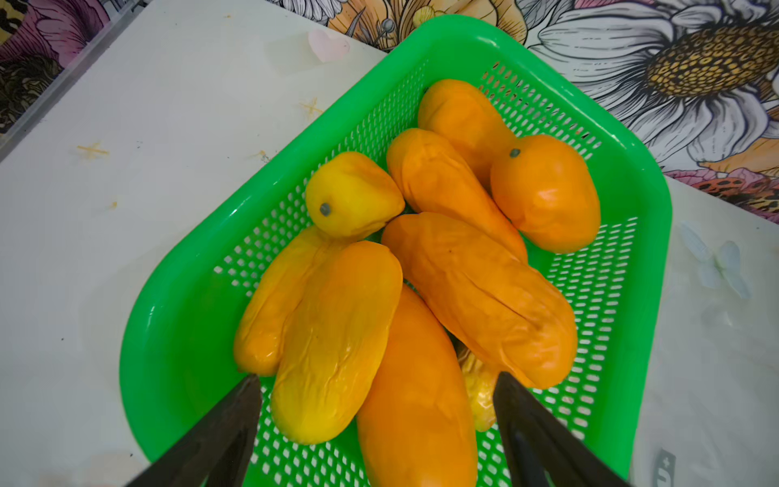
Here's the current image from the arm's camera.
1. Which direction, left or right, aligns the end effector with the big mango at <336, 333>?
Left
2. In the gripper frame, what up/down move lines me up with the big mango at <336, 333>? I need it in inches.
Down 0.8 in
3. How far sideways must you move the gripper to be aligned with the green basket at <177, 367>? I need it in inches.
Left 3.8 in
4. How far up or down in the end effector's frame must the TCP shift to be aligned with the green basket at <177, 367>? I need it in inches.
Down 0.9 in
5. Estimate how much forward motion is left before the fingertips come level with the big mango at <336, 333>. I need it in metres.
0.045 m
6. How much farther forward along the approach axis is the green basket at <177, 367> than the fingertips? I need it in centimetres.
2.7 cm
